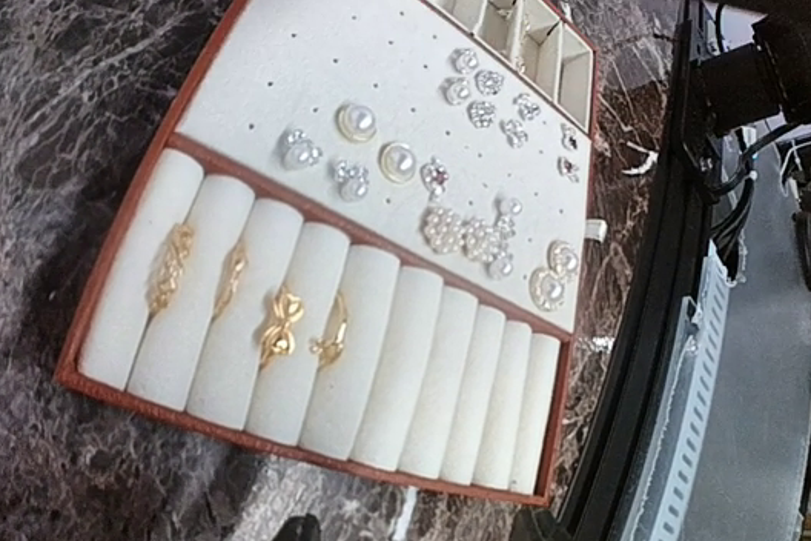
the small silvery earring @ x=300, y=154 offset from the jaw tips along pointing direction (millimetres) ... 63
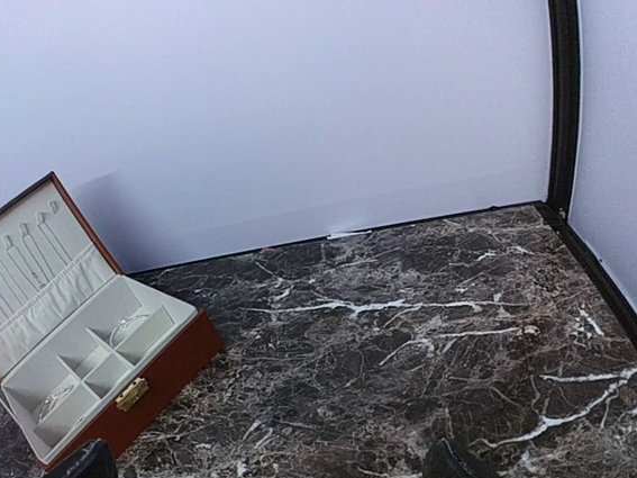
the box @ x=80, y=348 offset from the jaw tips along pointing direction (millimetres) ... 309
